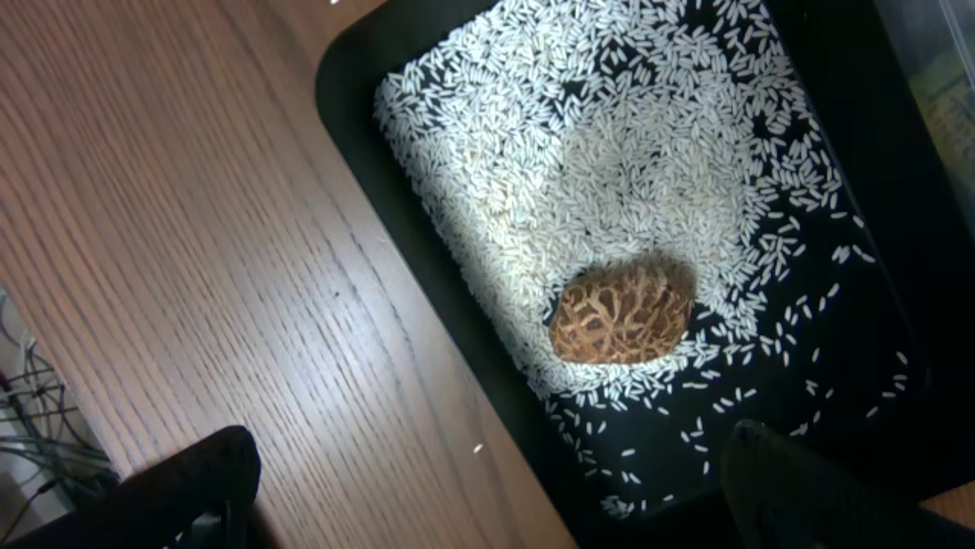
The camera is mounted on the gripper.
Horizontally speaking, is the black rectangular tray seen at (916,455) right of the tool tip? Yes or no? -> Yes
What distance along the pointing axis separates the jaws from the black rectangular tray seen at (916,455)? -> 9.3 cm
